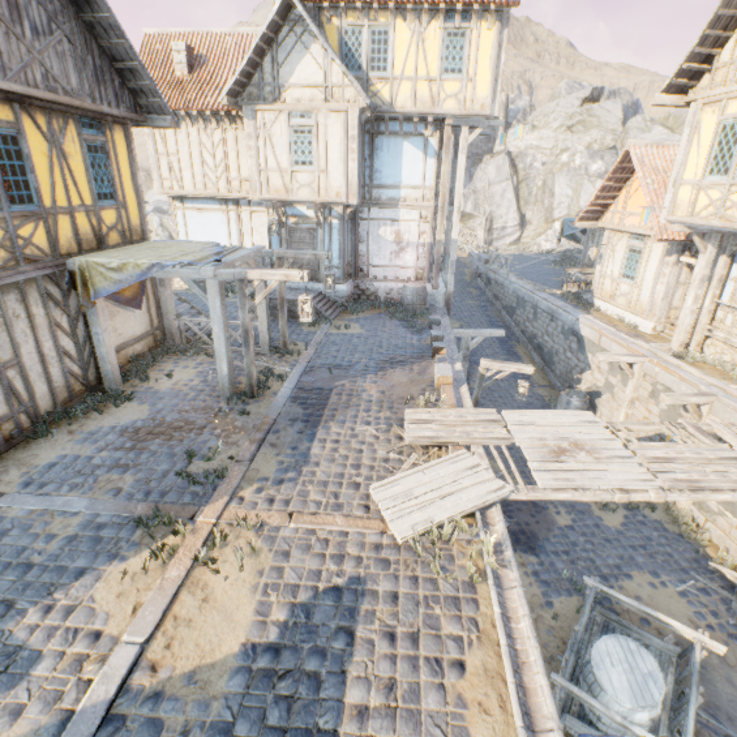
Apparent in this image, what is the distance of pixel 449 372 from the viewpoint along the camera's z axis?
34.0 ft

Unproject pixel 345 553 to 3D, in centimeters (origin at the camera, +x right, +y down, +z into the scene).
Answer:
(-31, 254, 584)

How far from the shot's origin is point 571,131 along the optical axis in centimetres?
4433

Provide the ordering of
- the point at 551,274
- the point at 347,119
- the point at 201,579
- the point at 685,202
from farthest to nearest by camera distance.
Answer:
the point at 551,274, the point at 347,119, the point at 685,202, the point at 201,579

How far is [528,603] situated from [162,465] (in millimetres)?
7773

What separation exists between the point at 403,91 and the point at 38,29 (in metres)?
10.0

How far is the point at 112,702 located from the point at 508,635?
4061 mm

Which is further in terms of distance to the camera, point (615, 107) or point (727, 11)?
point (615, 107)

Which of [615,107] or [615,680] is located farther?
[615,107]

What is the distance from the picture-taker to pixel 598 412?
14.9 meters

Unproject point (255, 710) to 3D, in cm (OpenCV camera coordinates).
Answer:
(-108, 328, 417)

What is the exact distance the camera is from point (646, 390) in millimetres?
12469

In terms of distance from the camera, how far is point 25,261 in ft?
26.0

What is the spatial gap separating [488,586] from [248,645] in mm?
2932

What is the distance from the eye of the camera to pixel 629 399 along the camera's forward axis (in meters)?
12.9

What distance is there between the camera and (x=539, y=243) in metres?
43.7

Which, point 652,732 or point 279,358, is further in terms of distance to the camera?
point 279,358

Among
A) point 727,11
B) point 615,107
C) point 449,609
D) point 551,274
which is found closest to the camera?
point 449,609

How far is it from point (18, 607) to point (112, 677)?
5.67ft

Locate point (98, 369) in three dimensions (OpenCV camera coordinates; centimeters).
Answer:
(-623, 1, 997)

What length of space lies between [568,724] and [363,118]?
16141 millimetres

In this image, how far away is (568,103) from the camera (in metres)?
46.1

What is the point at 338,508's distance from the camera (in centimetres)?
663
